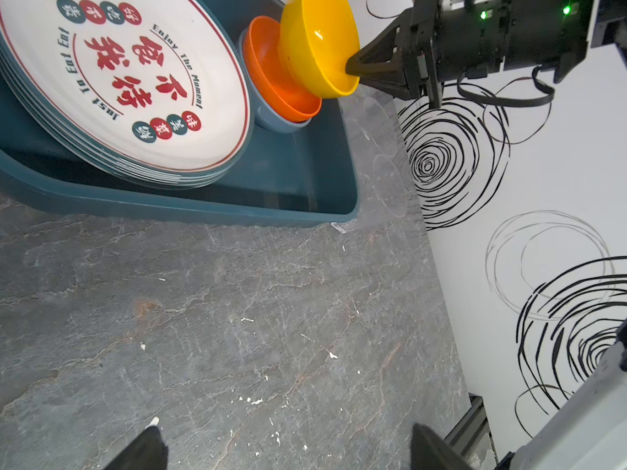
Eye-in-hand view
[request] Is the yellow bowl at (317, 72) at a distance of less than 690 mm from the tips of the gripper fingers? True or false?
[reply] True
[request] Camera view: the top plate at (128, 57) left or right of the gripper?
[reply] left
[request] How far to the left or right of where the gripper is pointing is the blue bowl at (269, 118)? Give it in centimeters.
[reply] 1.8 left
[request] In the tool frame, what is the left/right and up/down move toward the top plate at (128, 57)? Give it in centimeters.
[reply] 13.1 left / 11.7 up
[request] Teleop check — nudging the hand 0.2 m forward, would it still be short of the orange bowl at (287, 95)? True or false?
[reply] True
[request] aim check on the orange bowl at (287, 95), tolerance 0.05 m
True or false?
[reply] False
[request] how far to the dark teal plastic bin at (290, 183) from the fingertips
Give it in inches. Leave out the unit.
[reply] 13.3
